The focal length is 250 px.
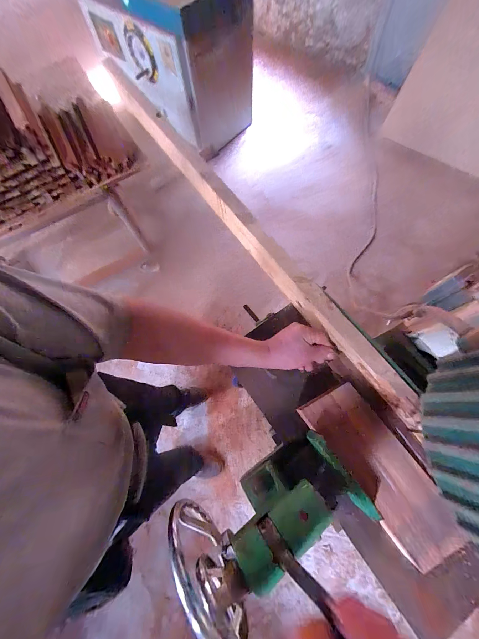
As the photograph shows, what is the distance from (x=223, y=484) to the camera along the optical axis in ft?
3.620

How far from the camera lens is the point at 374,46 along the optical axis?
1.646 meters

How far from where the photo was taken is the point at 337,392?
0.408 meters

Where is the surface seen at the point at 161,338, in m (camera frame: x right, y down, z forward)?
(-0.115, 0.029, 0.365)

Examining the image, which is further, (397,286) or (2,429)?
(397,286)

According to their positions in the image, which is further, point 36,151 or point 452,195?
point 452,195

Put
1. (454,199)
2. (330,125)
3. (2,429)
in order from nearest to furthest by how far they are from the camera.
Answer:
(2,429) < (454,199) < (330,125)

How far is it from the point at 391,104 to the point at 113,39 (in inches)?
75.79

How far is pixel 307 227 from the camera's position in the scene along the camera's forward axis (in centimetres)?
177.4

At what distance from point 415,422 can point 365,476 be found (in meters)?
0.116

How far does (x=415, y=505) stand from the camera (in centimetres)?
35.7

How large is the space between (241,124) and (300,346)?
6.091 feet

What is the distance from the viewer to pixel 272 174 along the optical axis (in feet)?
6.094

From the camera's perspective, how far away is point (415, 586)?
14.43 inches

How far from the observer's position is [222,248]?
146.7cm

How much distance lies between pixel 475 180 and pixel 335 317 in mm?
2002

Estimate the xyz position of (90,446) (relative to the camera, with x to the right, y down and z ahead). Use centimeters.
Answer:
(-16.7, 14.2, 27.4)

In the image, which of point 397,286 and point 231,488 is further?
point 397,286

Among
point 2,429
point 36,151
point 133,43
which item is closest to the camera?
point 2,429

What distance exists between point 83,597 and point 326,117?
2643mm

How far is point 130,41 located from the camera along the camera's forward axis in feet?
3.966

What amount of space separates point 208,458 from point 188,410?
0.244 metres

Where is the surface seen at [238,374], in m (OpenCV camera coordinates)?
(-0.001, 0.106, 0.474)
